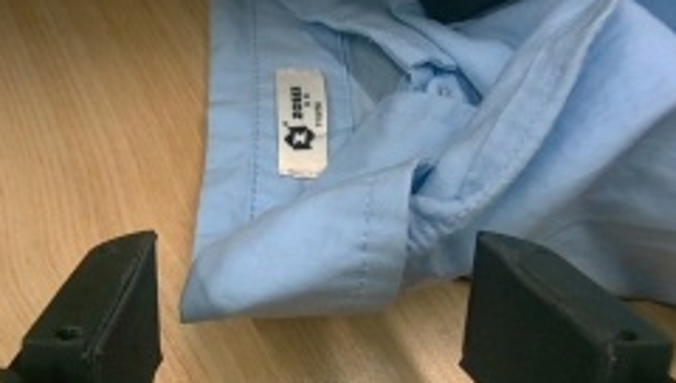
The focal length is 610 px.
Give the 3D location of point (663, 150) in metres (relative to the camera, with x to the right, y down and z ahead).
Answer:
(0.061, -0.007, 0.125)

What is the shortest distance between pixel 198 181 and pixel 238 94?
1.06 inches

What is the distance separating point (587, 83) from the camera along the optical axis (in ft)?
0.425

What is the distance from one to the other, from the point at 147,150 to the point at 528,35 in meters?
0.093

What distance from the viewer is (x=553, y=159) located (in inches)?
4.99

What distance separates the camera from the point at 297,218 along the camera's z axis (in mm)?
98

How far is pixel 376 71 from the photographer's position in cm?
16.3

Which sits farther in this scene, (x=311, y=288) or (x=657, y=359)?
(x=311, y=288)

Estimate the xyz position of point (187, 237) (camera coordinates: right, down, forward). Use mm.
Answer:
(-36, 11, 142)

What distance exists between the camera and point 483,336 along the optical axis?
93mm

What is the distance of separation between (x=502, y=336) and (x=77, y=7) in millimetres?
153

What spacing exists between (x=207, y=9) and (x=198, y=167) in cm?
5.4

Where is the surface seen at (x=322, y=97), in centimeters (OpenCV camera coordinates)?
(-0.5, -2.4, 16.1)

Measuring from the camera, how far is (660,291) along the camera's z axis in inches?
5.40

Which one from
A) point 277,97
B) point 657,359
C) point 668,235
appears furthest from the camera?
point 277,97

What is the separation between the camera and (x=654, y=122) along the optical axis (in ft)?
0.399

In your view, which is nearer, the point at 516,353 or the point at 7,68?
the point at 516,353

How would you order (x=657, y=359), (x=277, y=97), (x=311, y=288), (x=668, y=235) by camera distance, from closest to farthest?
(x=657, y=359) < (x=311, y=288) < (x=668, y=235) < (x=277, y=97)

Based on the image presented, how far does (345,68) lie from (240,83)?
2.8 cm

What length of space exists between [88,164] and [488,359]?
108 millimetres

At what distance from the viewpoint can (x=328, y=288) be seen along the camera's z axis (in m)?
0.097

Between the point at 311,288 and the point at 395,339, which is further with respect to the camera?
the point at 395,339

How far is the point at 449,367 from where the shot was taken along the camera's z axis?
13.3 cm
